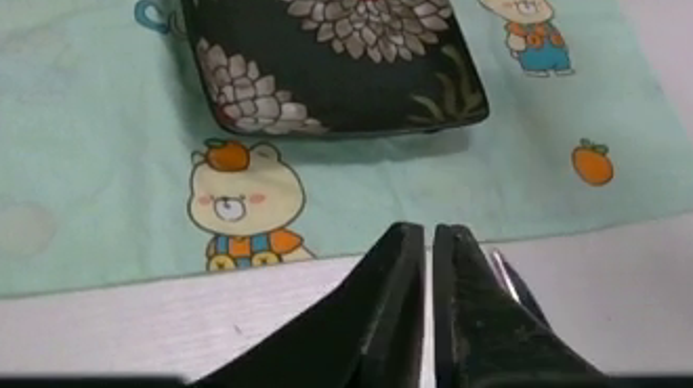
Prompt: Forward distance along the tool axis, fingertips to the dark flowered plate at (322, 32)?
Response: Something like 0.337 m.

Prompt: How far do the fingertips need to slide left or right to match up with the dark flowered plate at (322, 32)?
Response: Looks like 0.086 m to the left.

